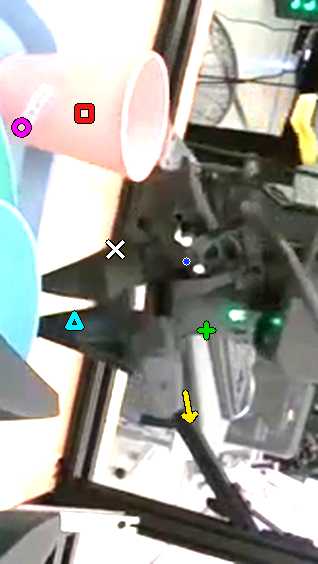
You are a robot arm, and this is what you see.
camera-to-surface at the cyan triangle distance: 43 centimeters
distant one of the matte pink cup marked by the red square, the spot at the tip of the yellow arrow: the spot at the tip of the yellow arrow
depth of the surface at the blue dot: 42 centimeters
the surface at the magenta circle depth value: 48 centimeters
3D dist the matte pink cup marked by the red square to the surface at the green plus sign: 16 centimeters
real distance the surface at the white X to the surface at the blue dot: 8 centimeters
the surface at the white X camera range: 48 centimeters
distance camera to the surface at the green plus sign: 44 centimeters
